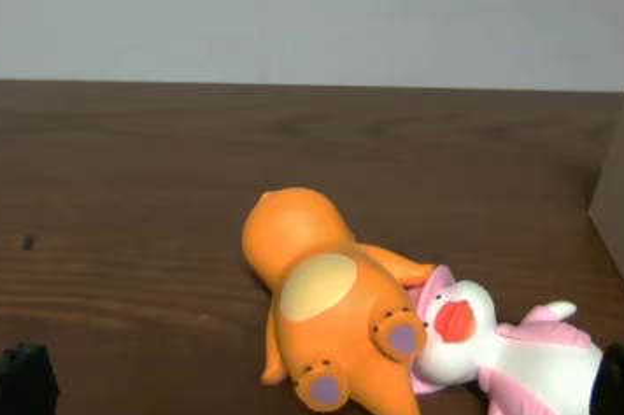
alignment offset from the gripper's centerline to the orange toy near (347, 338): right 1.4 centimeters and down 10.0 centimeters
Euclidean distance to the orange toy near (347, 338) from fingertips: 15.5 centimeters
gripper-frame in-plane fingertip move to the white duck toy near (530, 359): right 9.8 centimeters and down 11.8 centimeters
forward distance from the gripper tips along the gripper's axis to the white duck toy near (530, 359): 12.4 centimeters
